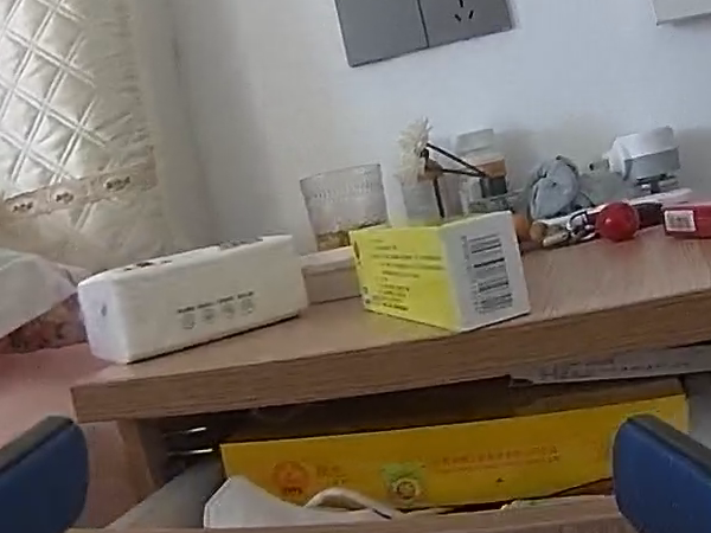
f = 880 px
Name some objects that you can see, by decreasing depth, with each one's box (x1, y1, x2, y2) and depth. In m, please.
1. clear glass cup: [300, 163, 389, 250], 0.823 m
2. red ball: [592, 201, 640, 243], 0.632 m
3. white box: [78, 235, 308, 362], 0.546 m
4. large yellow box: [220, 381, 690, 508], 0.481 m
5. yellow box: [351, 212, 530, 330], 0.424 m

